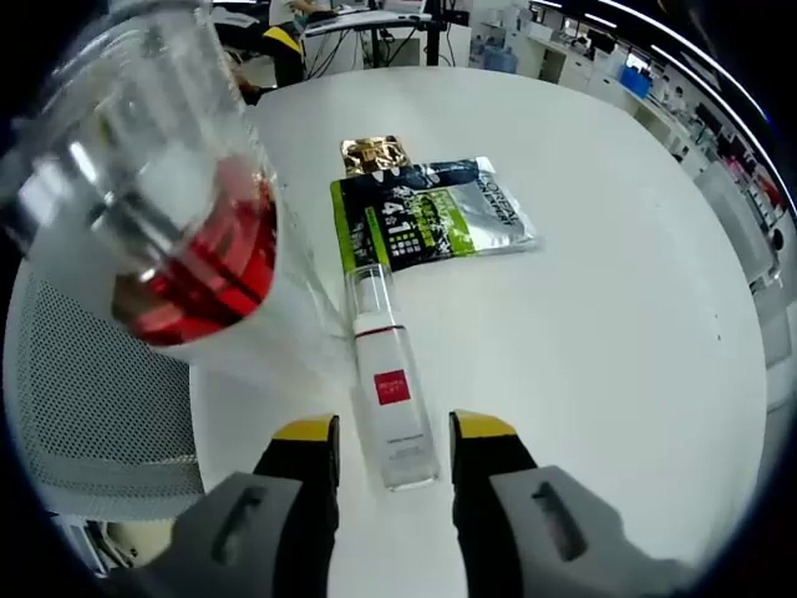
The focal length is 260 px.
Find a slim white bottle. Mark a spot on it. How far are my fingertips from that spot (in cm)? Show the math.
Where the fingertips would meet: pixel (418, 405), depth ~ 12.8 cm
Slim white bottle: pixel (396, 416), depth ~ 11.2 cm
Forward = object depth - fingertip depth = 11.2 - 12.8 = -1.6 cm
Right of the fingertips ~ -1.1 cm
Down from the fingertips ~ -0.1 cm
Total distance = sqrt(forward**2 + right**2 + down**2) = sqrt((-1.6)**2 + (-1.1)**2 + (-0.1)**2) = 1.9 cm
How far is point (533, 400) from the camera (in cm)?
13.8
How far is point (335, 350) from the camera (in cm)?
15.5
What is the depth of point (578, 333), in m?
0.15
